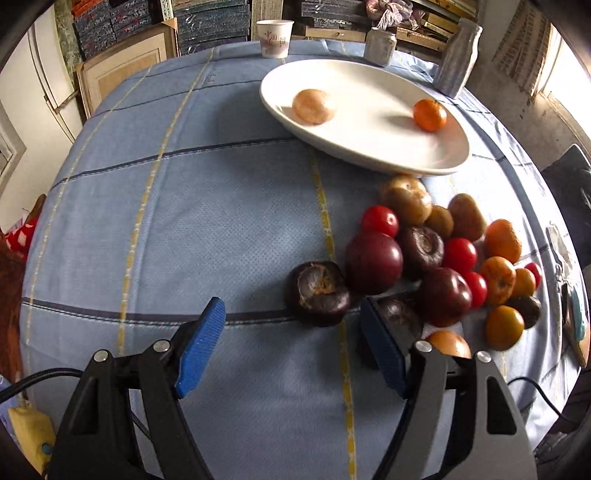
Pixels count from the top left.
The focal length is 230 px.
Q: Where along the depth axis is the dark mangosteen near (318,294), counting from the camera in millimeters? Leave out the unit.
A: 124
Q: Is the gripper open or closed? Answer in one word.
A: Open
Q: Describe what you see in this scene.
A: A black gripper with blue pads reaches over a cloth-covered table towards a pile of round produce in red, orange, brown and dark purple. Behind the pile is a white plate holding one tan and one orange item, with a cup and two shaker-like containers near the far edge. The room around the table looks cluttered, with a bright window on the right.
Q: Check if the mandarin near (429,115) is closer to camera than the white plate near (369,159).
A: no
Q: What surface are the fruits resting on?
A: They are on a table covered with a blue cloth that has yellow and dark lines.
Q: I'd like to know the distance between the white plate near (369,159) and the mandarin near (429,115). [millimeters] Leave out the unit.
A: 151
